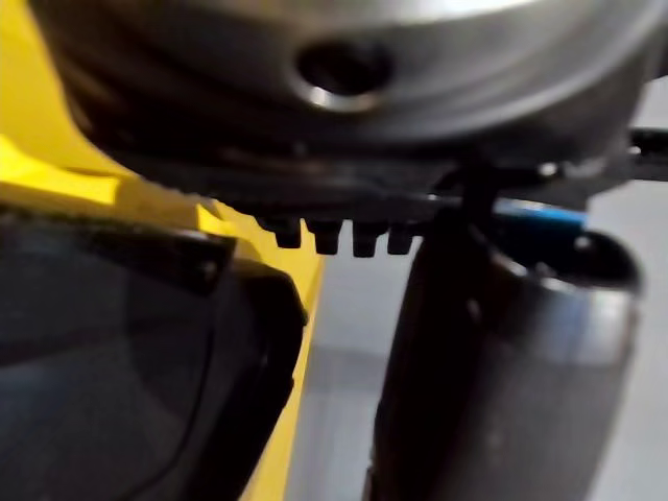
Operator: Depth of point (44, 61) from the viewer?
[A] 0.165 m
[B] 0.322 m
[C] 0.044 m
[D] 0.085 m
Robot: D
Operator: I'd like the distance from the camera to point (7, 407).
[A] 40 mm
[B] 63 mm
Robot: B
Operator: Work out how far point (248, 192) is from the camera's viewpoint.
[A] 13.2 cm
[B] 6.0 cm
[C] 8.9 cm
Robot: B
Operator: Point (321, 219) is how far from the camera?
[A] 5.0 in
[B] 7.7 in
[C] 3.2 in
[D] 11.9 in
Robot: C
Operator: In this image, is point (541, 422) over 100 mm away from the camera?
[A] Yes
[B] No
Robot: B
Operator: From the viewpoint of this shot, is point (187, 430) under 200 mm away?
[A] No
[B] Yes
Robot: B
